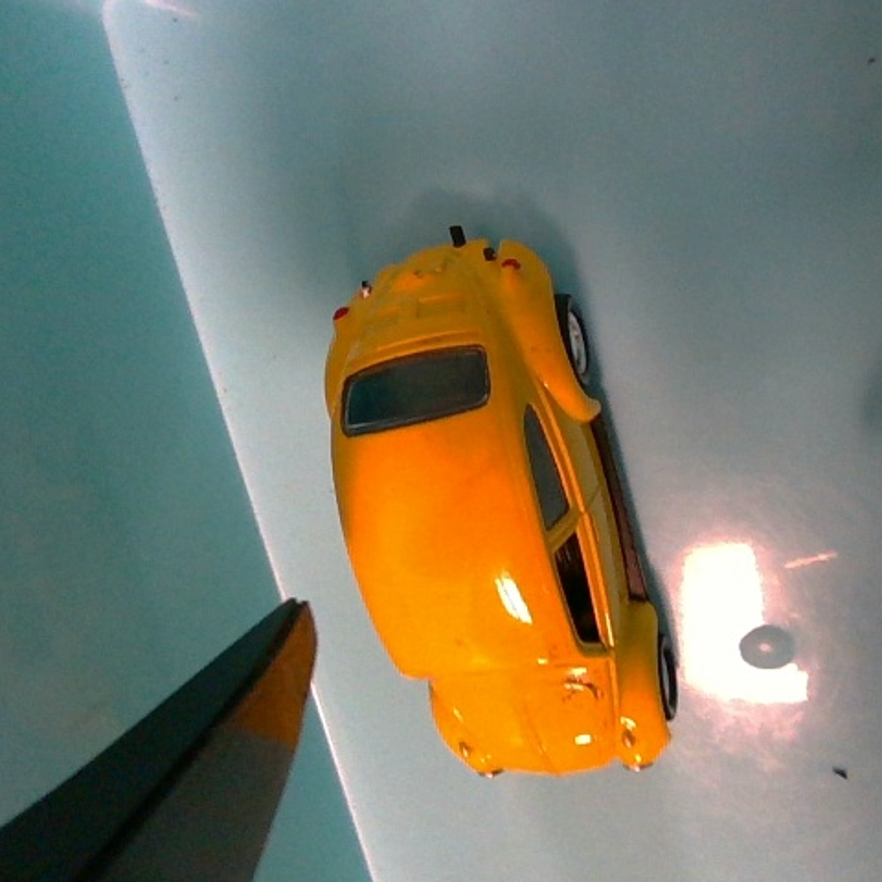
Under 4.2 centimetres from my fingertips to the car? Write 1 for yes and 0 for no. 1
